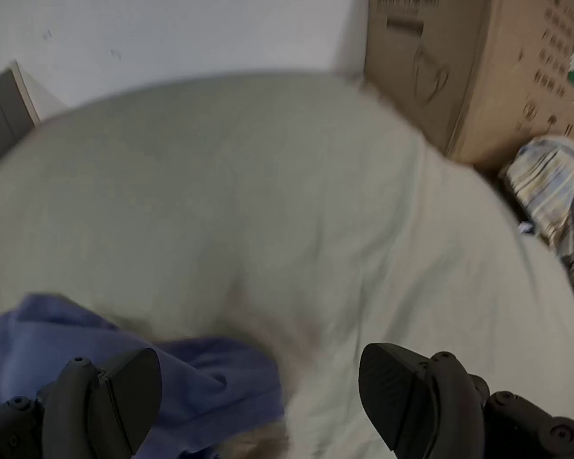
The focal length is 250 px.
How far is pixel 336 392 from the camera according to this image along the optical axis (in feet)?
0.49

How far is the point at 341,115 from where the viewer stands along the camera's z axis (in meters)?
0.45

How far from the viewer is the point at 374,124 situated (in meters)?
0.43

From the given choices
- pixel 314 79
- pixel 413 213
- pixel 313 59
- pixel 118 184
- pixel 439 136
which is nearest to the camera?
pixel 413 213

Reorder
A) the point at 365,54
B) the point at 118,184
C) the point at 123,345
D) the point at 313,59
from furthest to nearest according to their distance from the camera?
the point at 313,59, the point at 365,54, the point at 118,184, the point at 123,345

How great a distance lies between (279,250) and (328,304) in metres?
0.07

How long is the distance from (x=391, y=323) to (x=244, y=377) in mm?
120

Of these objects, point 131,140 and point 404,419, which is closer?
point 404,419

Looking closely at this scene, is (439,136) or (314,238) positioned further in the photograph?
(439,136)

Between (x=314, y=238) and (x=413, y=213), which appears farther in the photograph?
(x=413, y=213)

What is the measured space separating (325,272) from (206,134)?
1.029 ft

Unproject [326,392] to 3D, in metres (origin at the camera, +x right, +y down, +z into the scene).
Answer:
(0.030, 0.112, 0.149)

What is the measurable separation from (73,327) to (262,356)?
17.1cm

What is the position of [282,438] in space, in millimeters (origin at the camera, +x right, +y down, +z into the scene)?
(0, 136, 127)

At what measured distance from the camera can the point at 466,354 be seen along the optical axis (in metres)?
0.16

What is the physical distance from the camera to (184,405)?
13.0 centimetres

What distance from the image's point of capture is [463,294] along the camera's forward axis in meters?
0.20

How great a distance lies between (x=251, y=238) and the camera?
0.24 meters

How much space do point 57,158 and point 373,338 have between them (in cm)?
64.8

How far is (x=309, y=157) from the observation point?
0.34 meters

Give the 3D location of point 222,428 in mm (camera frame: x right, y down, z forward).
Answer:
(-39, 130, 126)

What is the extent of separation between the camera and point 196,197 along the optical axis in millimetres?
278

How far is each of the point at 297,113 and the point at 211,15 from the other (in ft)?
1.89
